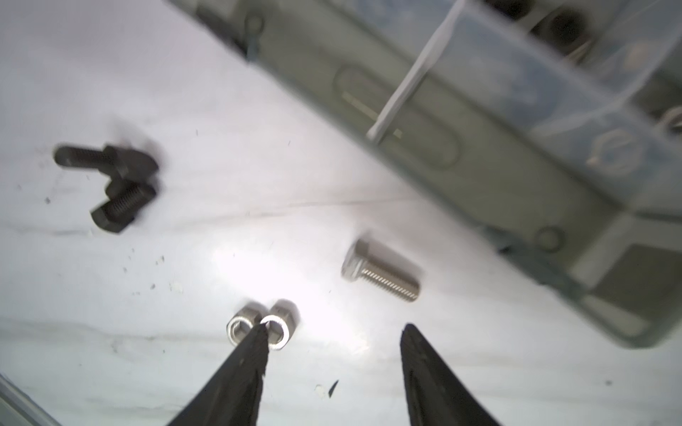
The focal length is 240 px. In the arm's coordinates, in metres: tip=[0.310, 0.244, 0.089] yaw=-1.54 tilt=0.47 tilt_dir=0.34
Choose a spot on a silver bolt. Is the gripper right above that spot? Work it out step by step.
Silver bolt: at (361, 267)
Spot straight below the gripper: (352, 280)
Offset right in the picture ≈ 0.006 m
Offset up in the picture ≈ 0.014 m
Picture right, in the arm's axes = (cos(yaw), sin(yaw)) = (cos(-1.54), sin(-1.54)) = (0.031, -1.000)
Picture up, in the arm's axes = (-sin(yaw), cos(yaw)) = (1.000, 0.031)
Move = offset right × picture right + offset up × picture up = 0.006 × (0.031, -1.000) + 0.014 × (1.000, 0.031) = (0.014, -0.006) m
Goal = tip + move = (0.310, 0.244) + (0.014, -0.006) = (0.324, 0.238) m
Length of the move = √(0.014² + (-0.006)²) = 0.015 m
Lined up (within 0.02 m)? 0.015 < 0.02, so yes
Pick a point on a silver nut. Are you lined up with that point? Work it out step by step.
Silver nut: at (247, 317)
Spot straight below the gripper: (352, 280)
Offset right in the picture ≈ -0.080 m
Offset up in the picture ≈ -0.030 m
Picture right, in the arm's axes = (cos(yaw), sin(yaw)) = (cos(-1.54), sin(-1.54)) = (0.031, -1.000)
Picture up, in the arm's axes = (-sin(yaw), cos(yaw)) = (1.000, 0.031)
Move = offset right × picture right + offset up × picture up = -0.080 × (0.031, -1.000) + (-0.030) × (1.000, 0.031) = (-0.032, 0.079) m
Goal = tip + move = (0.310, 0.244) + (-0.032, 0.079) = (0.278, 0.323) m
Length of the move = √((-0.032)² + 0.079²) = 0.085 m
Lined up (within 0.02 m)? 0.085 ≥ 0.02, so no
